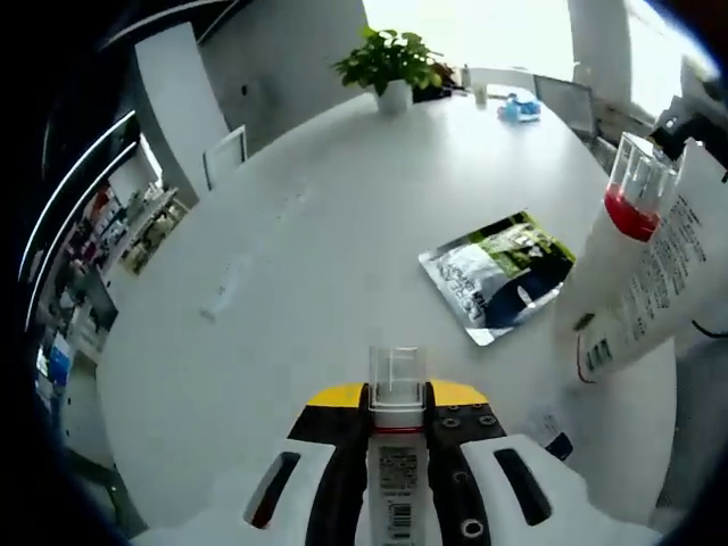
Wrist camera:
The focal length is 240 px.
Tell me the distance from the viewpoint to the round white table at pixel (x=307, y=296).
Roughly 10.0 in from the viewpoint.
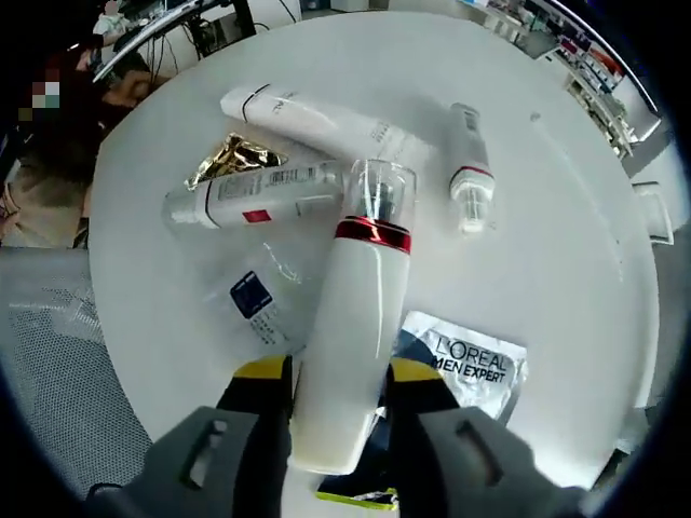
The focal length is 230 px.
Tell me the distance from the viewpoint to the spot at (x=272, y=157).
Roughly 6.0 in from the viewpoint.
